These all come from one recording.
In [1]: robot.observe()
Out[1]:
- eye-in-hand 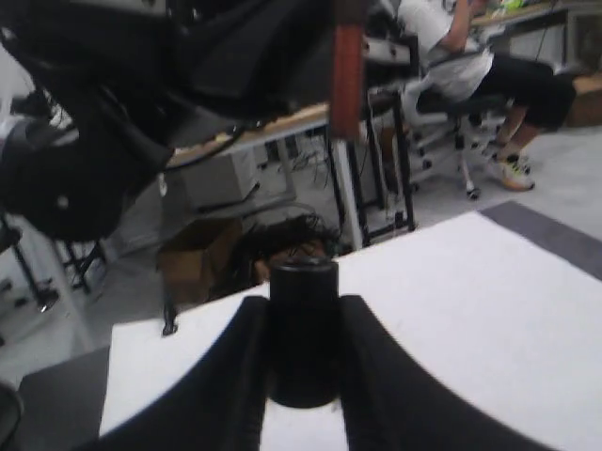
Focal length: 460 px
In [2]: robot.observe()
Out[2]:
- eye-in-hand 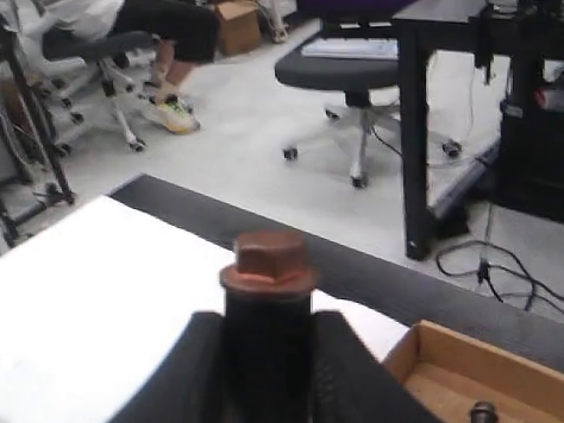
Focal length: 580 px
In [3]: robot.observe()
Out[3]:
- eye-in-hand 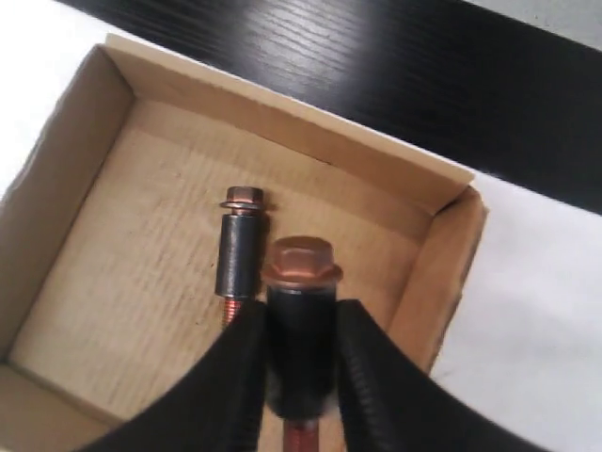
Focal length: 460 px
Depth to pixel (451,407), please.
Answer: 0.2 ft
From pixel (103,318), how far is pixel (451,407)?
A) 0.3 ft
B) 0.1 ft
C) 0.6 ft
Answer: C
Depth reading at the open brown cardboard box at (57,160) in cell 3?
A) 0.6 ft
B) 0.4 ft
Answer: A
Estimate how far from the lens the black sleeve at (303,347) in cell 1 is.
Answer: 0.3 ft
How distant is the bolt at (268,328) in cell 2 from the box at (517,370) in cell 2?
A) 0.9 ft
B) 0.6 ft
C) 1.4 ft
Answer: C
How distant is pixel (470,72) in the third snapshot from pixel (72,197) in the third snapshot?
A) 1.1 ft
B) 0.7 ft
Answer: B
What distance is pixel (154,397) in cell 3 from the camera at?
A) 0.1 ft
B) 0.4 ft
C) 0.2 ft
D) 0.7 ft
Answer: D
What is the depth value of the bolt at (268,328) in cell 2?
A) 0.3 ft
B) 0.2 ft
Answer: A
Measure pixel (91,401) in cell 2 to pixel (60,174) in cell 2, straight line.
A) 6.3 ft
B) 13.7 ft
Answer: A
